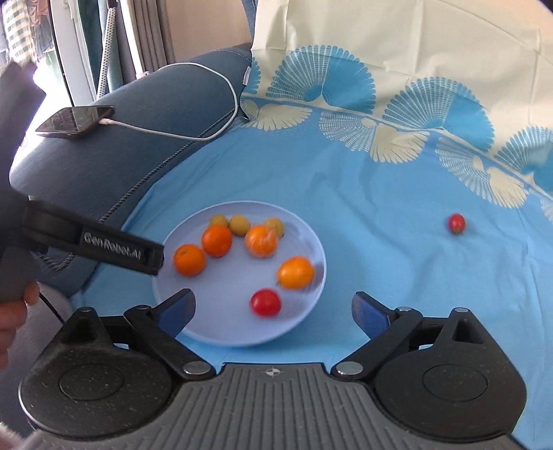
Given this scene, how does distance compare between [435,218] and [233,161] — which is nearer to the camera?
[435,218]

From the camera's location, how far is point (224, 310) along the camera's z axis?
25.9cm

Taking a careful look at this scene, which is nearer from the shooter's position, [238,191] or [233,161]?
[238,191]

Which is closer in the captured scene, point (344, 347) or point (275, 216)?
point (344, 347)

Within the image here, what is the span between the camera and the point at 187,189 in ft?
1.316

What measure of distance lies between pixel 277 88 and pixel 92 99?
82.5cm

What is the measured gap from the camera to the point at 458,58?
351 mm

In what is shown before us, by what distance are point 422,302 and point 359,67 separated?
0.491 m

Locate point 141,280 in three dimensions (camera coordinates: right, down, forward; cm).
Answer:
(-16.3, 6.0, 28.5)

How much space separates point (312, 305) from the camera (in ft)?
0.792

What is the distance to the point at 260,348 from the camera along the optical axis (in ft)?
0.741

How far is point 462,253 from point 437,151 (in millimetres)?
262

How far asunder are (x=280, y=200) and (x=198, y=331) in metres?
0.215

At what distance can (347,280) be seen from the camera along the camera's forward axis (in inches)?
11.26

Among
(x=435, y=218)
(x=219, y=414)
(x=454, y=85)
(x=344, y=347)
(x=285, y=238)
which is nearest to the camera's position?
(x=219, y=414)

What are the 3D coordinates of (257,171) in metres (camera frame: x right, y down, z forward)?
(-0.027, -0.101, 0.423)

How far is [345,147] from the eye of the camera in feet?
1.488

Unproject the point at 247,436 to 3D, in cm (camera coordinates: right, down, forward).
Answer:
(-0.5, 3.8, 3.7)

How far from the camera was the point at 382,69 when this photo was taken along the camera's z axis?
44.8 centimetres

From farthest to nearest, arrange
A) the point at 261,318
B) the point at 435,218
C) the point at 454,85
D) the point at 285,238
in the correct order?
the point at 454,85 → the point at 435,218 → the point at 285,238 → the point at 261,318

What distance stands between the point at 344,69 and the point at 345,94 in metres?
0.059

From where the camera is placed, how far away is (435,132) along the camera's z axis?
43.6 cm

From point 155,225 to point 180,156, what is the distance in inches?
5.95
